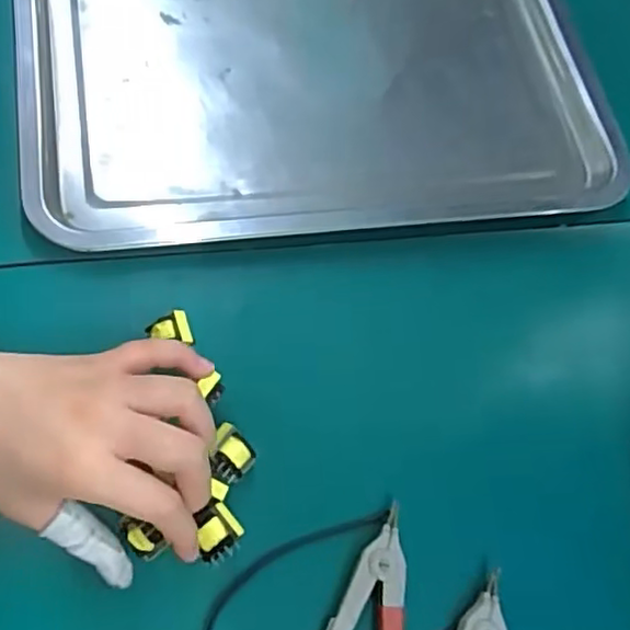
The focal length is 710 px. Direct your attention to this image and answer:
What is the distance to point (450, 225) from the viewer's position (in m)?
0.450

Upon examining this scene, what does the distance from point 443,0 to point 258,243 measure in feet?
0.820

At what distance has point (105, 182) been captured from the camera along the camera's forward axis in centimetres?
42.5

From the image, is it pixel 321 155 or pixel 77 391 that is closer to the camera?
pixel 77 391

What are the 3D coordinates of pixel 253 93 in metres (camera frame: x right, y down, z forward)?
(-0.043, -0.150, 0.476)

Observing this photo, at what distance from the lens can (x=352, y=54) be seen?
0.498m

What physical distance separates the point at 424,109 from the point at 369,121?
0.042m

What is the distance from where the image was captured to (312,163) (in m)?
0.456

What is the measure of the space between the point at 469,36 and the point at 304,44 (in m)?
0.125

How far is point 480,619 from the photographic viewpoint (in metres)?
0.371

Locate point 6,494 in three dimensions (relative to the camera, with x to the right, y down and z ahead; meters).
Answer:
(-0.141, 0.082, 0.305)

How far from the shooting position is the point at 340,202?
0.438 metres

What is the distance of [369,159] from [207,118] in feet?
0.356

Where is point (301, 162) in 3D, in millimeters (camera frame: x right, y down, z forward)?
(-11, -98, 457)

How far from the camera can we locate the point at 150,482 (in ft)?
1.010

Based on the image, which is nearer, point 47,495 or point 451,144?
point 47,495

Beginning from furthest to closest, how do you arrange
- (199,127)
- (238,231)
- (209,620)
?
(199,127), (238,231), (209,620)

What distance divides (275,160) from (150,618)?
0.281 metres

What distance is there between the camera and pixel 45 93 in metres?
0.438

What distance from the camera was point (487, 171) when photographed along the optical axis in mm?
479

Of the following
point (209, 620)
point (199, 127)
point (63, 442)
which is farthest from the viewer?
point (199, 127)

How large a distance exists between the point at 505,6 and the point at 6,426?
0.465 meters
